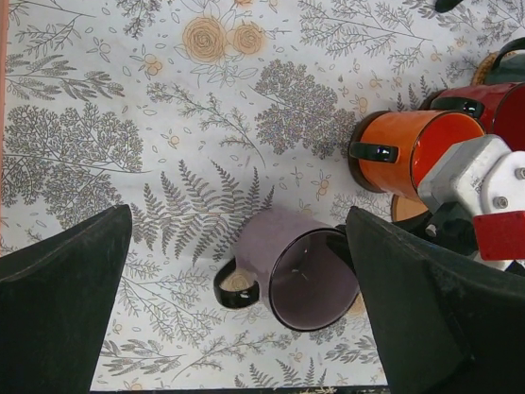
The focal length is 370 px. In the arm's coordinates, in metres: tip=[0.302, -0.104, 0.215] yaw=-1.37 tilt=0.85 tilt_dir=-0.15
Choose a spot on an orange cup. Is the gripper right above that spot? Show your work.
Orange cup: pixel (399, 145)
Where the gripper would land: (161, 171)
Offset right in the image ≈ 0.192 m
Offset up in the image ≈ 0.024 m
Image right, in the arm's axes = (cos(yaw), sin(yaw)) = (cos(-1.37), sin(-1.37)) = (0.199, -0.980)
Image up, in the arm's axes = (-sin(yaw), cos(yaw)) = (0.980, 0.199)
Move = offset right × image right + offset up × image up = 0.192 × (0.199, -0.980) + 0.024 × (0.980, 0.199) = (0.062, -0.183) m
New position = tip + move = (0.302, -0.104) + (0.062, -0.183) = (0.364, -0.287) m
Length of the move = √(0.062² + (-0.183)²) = 0.193 m
Lined up (within 0.02 m)? 0.193 ≥ 0.02, so no
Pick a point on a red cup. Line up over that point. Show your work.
Red cup: pixel (513, 111)
Where the gripper would land: (161, 171)
Offset right in the image ≈ 0.355 m
Offset up in the image ≈ 0.060 m
Image right, in the arm's axes = (cos(yaw), sin(yaw)) = (cos(-1.37), sin(-1.37)) = (0.199, -0.980)
Image up, in the arm's axes = (-sin(yaw), cos(yaw)) = (0.980, 0.199)
Move = offset right × image right + offset up × image up = 0.355 × (0.199, -0.980) + 0.060 × (0.980, 0.199) = (0.129, -0.336) m
New position = tip + move = (0.302, -0.104) + (0.129, -0.336) = (0.431, -0.440) m
Length of the move = √(0.129² + (-0.336)²) = 0.360 m
Lined up before moving (within 0.02 m)? 0.360 ≥ 0.02, so no
